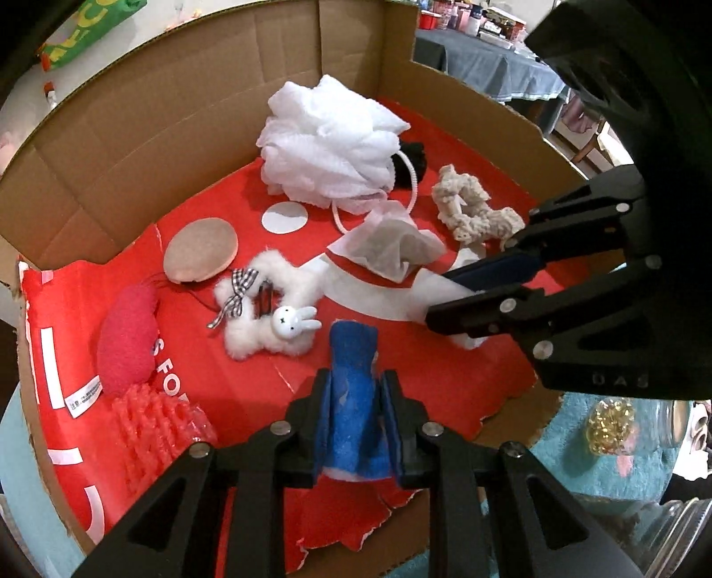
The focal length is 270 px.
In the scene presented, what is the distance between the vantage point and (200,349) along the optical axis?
0.14m

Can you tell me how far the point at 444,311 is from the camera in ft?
0.40

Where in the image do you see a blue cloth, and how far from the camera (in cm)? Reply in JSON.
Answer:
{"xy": [354, 383], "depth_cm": 11.2}

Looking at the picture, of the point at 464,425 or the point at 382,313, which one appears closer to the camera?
the point at 464,425

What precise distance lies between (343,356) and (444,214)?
0.385 feet

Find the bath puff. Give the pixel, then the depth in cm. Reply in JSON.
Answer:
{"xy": [329, 142], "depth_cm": 13.7}

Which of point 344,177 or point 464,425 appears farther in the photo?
point 344,177

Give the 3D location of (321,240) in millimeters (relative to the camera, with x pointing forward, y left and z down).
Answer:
(168, 22, -43)

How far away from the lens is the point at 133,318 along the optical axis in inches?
4.65

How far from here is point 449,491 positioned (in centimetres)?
5.2

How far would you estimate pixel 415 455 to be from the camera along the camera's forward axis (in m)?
0.07

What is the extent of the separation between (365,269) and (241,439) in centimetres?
11.8

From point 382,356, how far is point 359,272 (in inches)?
2.03

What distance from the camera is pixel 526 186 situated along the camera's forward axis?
163 mm

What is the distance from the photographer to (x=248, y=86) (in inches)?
5.35

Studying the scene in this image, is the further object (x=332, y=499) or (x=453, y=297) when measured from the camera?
(x=453, y=297)

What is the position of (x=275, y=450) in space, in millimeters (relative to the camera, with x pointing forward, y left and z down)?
(67, 23, 40)

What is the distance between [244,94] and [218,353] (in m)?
0.18

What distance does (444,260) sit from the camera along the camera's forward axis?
0.548 ft
